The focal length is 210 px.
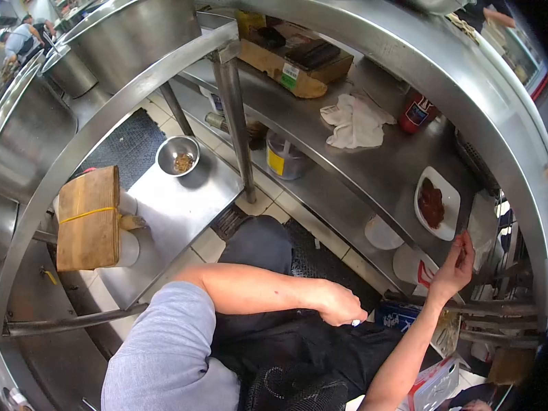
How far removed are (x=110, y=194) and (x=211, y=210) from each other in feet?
1.164

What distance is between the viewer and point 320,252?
0.884m

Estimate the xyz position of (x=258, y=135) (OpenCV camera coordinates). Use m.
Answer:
(-0.055, -0.264, 0.764)

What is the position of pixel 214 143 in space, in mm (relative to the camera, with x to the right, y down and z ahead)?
(-313, -332, 1053)

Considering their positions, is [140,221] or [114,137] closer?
[140,221]

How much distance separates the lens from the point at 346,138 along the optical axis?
0.427m

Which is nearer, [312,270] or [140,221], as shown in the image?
[140,221]

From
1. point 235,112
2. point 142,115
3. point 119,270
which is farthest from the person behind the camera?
point 142,115

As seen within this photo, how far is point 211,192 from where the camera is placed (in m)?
0.740

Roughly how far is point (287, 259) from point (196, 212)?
0.427 m

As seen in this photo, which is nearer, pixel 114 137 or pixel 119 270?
pixel 119 270

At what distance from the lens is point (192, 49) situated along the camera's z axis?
17.5cm

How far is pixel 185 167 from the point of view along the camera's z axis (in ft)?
2.404

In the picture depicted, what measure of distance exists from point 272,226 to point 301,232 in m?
0.507

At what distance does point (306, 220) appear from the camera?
929mm

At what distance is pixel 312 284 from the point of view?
1.066 feet

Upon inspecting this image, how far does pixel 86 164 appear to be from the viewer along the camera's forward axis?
37.42 inches

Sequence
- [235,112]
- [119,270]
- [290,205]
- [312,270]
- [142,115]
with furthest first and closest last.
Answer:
1. [142,115]
2. [290,205]
3. [312,270]
4. [119,270]
5. [235,112]

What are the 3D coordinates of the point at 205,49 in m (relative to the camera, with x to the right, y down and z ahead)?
(-0.075, -0.183, 0.186)

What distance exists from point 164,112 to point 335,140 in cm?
114.1

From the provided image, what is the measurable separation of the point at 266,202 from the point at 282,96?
0.533 m

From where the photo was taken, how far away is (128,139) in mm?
1007

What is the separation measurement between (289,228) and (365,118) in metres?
0.581
